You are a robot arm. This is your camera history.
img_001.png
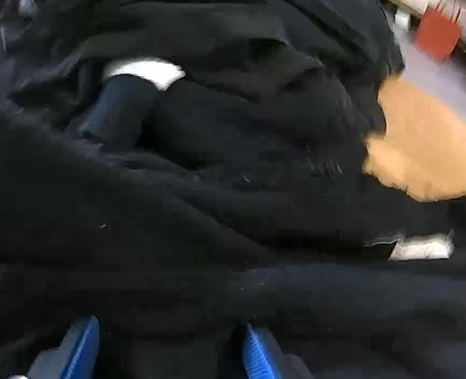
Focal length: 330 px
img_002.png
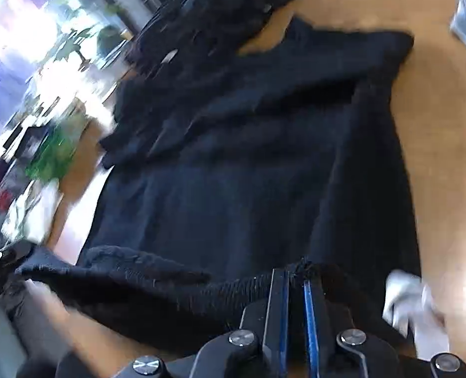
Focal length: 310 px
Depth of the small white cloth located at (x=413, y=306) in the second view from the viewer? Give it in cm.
Approximately 13.2 cm
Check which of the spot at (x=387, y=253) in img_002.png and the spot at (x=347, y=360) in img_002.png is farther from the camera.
The spot at (x=387, y=253) in img_002.png
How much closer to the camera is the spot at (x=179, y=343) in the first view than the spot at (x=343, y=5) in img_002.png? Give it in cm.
29.1 cm
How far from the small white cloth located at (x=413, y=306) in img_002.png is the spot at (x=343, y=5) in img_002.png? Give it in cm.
Approximately 44.2 cm
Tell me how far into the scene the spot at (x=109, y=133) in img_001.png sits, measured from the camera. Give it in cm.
Approximately 12.0 cm
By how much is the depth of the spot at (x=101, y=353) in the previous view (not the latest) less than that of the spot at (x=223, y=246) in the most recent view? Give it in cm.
14.2 cm
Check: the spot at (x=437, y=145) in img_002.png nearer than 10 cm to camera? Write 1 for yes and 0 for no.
0
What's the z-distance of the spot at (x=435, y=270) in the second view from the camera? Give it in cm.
Approximately 15.1 cm
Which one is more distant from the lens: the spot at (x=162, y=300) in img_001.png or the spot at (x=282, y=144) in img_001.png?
The spot at (x=282, y=144) in img_001.png
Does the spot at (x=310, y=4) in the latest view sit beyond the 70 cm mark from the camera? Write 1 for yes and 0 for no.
0
